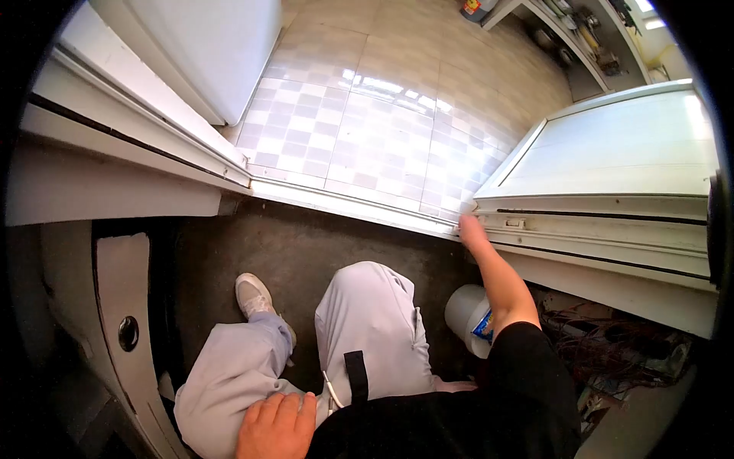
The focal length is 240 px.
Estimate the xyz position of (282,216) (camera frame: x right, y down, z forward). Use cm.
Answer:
(-23.4, -3.7, 63.0)

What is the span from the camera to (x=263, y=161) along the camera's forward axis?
620mm

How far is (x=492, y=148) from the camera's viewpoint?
78.1cm

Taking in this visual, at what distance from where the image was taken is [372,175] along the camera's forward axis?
0.689m

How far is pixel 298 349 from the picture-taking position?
70.4 cm

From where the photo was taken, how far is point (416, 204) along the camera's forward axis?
72.1 centimetres

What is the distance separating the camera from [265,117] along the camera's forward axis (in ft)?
2.000

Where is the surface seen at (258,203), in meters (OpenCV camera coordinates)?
(-0.301, -0.074, 0.614)

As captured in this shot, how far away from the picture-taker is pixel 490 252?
48.8 centimetres

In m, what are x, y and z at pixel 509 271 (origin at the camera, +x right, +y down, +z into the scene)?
(0.284, 0.083, 0.402)

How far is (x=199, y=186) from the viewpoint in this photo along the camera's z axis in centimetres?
36.3

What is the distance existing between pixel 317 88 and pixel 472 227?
2.045 ft

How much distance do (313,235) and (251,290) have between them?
23.7 cm

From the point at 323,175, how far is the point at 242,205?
25.1 centimetres

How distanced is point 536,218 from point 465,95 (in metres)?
0.560

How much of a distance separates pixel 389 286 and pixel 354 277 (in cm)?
6.4

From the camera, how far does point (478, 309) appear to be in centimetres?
59.3
